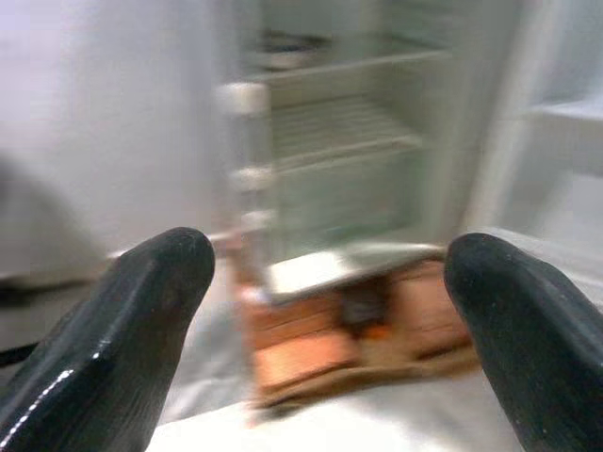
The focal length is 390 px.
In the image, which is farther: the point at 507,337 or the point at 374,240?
the point at 374,240

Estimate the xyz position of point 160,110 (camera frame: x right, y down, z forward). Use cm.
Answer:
(-34.3, -27.8, 91.8)

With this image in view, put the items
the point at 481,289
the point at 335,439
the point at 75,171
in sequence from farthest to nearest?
the point at 75,171 → the point at 335,439 → the point at 481,289

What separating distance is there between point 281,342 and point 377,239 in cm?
32.6

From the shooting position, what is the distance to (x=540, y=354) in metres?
0.066

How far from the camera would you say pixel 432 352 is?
874 mm

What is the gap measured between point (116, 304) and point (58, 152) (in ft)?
3.350

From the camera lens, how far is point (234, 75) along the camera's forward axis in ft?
1.622

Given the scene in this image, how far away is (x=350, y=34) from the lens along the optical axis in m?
0.873

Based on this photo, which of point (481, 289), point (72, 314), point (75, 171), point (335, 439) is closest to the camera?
point (72, 314)

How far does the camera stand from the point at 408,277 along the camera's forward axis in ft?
2.882

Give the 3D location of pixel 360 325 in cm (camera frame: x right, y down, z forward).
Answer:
(14.7, 25.6, 98.9)

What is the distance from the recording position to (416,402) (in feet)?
2.761

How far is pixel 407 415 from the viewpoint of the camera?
82.1cm

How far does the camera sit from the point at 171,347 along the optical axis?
0.080 meters

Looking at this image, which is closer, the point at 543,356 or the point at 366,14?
the point at 543,356

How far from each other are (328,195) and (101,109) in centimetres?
56.6

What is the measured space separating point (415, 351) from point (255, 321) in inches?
14.48

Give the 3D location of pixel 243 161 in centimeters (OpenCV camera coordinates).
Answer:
(-8.8, -9.6, 56.8)

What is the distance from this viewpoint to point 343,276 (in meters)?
0.825

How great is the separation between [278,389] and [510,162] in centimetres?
62.5

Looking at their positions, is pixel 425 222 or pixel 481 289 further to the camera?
pixel 425 222

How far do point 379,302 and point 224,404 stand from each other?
1.471 ft
